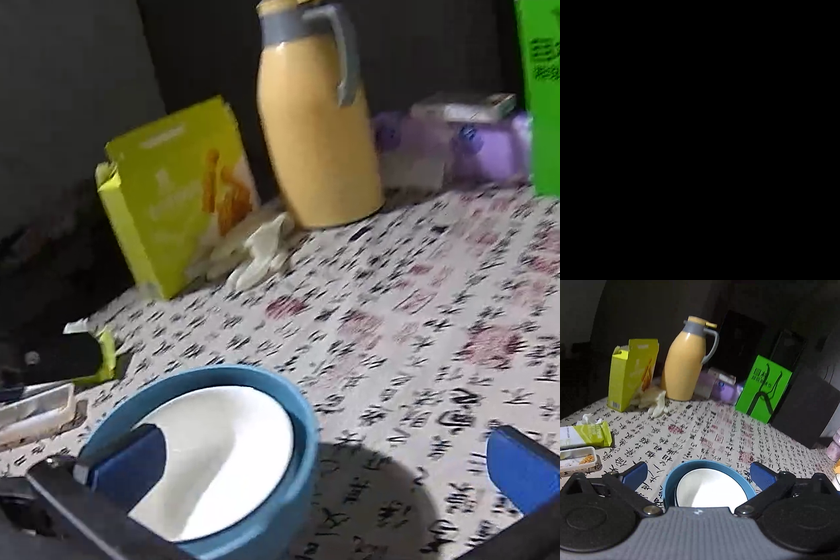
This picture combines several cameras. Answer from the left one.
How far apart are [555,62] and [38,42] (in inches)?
99.16

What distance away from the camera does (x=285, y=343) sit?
1.498 ft

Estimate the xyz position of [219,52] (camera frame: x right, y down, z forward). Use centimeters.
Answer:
(-39.7, -141.2, 282.9)

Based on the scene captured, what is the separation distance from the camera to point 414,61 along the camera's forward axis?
104.85 inches

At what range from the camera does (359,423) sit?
13.56 inches

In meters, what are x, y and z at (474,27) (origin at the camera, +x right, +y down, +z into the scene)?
(1.201, -1.652, 2.695)

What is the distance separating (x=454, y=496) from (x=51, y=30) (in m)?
2.78

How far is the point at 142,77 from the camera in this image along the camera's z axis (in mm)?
2692

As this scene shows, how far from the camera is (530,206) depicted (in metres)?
0.57

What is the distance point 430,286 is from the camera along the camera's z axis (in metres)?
0.48

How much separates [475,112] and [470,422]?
1.592 feet

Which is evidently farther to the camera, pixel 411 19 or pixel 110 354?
pixel 411 19

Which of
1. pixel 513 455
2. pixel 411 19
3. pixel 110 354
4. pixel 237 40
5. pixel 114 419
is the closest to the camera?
pixel 513 455

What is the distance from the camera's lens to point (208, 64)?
9.313 feet

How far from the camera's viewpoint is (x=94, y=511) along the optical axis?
7.2 cm

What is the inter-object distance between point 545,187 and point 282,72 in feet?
1.26

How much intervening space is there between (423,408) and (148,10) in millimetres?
2988

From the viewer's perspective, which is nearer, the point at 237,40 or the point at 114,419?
the point at 114,419

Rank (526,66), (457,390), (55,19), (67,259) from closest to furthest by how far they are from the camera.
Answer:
(457,390)
(526,66)
(67,259)
(55,19)

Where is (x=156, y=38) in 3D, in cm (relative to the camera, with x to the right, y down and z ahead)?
(-77.2, -146.5, 268.3)

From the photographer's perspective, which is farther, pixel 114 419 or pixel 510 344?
pixel 510 344

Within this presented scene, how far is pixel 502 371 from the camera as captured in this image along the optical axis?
1.145 ft

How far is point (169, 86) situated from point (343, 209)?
2563 millimetres
